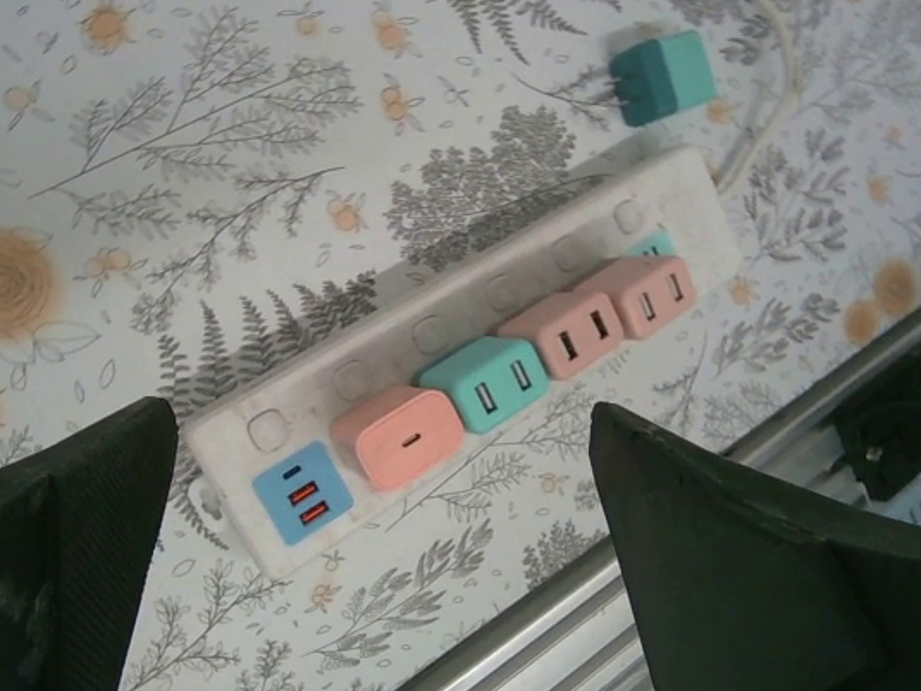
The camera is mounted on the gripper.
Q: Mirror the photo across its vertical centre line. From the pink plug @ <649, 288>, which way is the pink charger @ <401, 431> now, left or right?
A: Right
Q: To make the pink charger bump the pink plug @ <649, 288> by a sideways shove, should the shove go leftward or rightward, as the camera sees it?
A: Rightward
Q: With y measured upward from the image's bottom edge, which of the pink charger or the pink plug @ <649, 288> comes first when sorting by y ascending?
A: The pink charger
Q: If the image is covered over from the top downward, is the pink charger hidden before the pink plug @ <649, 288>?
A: No
